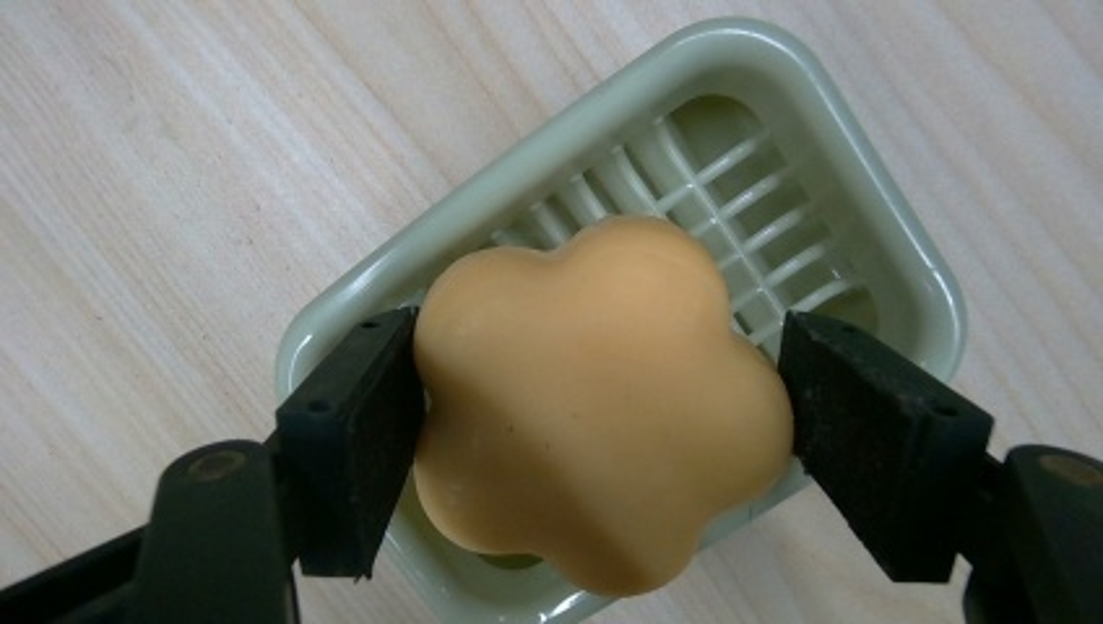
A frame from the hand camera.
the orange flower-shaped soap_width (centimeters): 5.2
